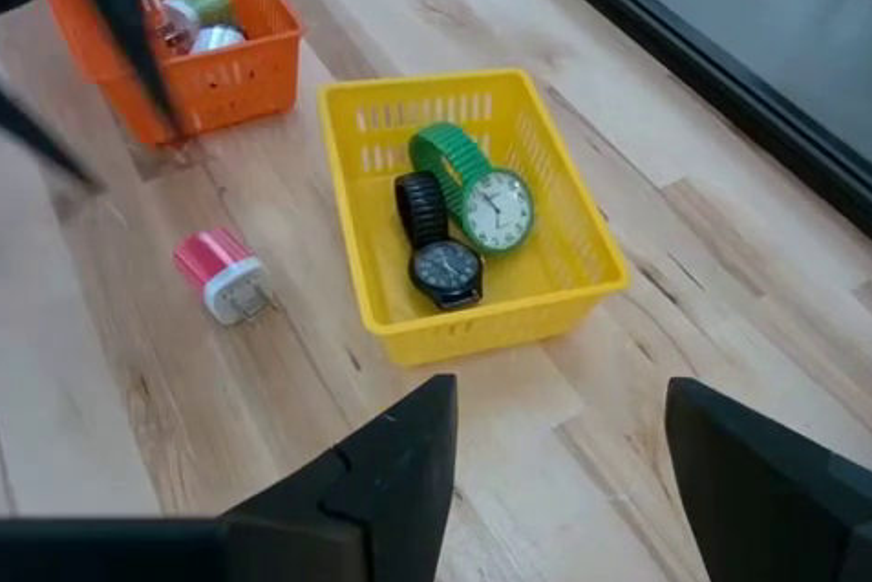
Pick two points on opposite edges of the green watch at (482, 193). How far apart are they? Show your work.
Actual size: about 7.8 cm
Opposite edges: (430, 125), (520, 242)
Size in the image = sqrt((520 - 430)^2 + (242 - 125)^2) = 148 px
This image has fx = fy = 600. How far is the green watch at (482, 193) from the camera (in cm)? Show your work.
Depth = focal length * actual size / size in the image = 600 * 7.8 / 148 = 31.6 cm
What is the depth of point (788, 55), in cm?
215.4
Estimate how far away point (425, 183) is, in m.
0.305
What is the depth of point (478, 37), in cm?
44.1
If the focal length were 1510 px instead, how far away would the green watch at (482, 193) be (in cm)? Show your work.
Depth = focal length * actual size / size in the image = 1510 * 7.8 / 148 = 79.6 cm
